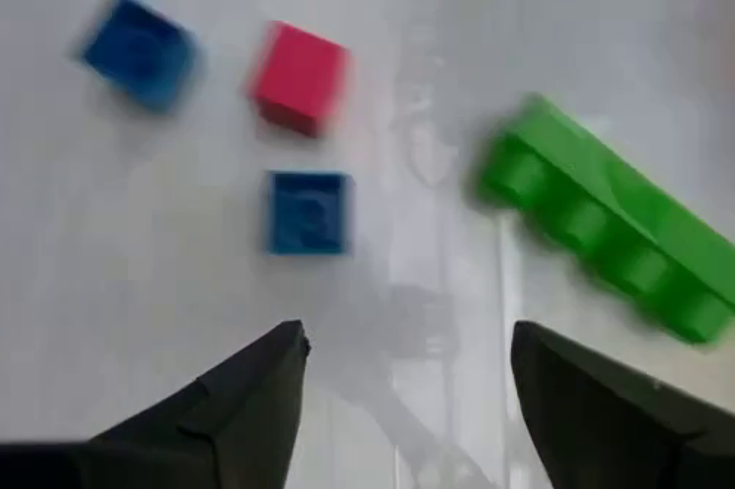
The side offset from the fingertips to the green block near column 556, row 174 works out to 6.4 cm to the right.
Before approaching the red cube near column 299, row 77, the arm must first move 3.5 cm to the left and 5.8 cm up.
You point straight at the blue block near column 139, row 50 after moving 9.8 cm to the left and 6.8 cm up.
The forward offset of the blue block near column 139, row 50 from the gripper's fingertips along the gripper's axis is 10.5 cm.
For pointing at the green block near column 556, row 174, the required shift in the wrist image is up.
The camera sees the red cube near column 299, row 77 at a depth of 17.8 cm.
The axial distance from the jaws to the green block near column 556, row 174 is 9.0 cm.
